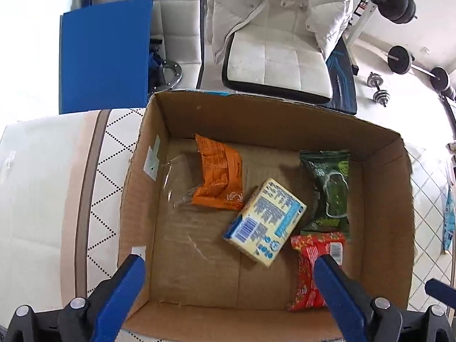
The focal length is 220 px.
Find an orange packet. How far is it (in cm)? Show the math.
Position in the image: (221, 189)
Endpoints: (217, 207), (221, 143)
Size in the image = √((221 − 217)² + (207 − 143)²) = 64 px
True size ≈ 8.0 cm
Depth = focal length × true size / size in the image = 220 × 8.0 / 64 = 27.5 cm
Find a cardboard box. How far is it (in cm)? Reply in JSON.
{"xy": [205, 292], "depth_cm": 28.0}
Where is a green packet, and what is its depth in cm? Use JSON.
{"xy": [328, 167], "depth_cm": 28.0}
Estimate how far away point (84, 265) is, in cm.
27.8
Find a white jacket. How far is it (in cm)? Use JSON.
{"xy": [327, 16], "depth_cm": 64.4}
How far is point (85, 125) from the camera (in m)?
0.328
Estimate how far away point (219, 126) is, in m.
0.284
